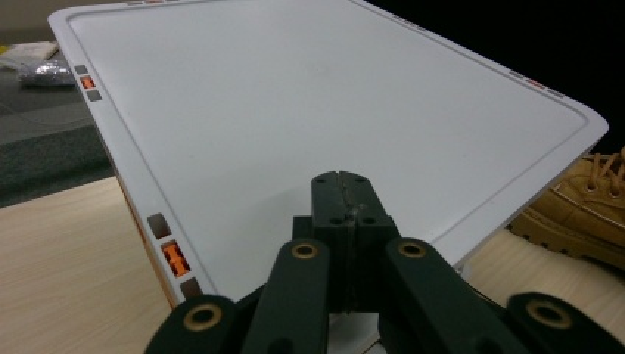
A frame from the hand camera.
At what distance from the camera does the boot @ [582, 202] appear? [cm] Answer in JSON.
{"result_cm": 30.0}
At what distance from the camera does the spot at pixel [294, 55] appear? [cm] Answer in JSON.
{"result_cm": 20.1}
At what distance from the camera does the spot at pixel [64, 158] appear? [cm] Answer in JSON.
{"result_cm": 115.7}
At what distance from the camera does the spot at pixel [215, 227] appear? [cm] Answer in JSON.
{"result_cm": 8.9}
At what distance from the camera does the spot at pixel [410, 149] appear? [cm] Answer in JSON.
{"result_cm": 14.0}
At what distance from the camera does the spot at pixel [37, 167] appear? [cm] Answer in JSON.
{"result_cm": 111.1}
